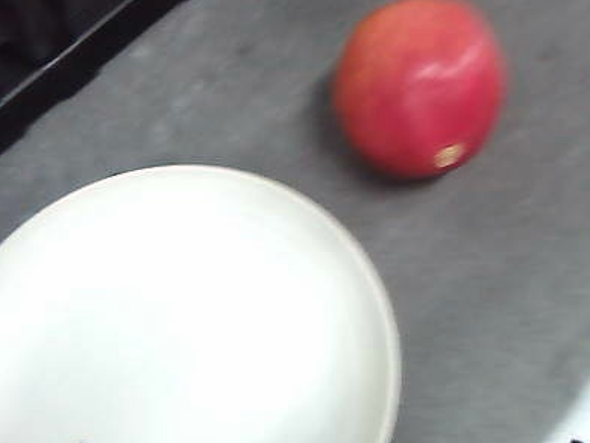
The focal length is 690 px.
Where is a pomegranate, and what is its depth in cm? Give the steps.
Pixel: (419, 85)
Edges: (339, 126), (499, 46)
Size in pixels = sqrt((499 - 339)^2 + (126 - 46)^2) = 179 px
True size ≈ 8.2 cm
Depth = focal length * true size / size in pixels = 690 * 8.2 / 179 = 31.6 cm
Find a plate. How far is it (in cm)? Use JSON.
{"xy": [169, 383], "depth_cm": 32.5}
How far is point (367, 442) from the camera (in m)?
0.30
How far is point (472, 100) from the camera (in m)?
0.31
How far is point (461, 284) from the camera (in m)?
0.34
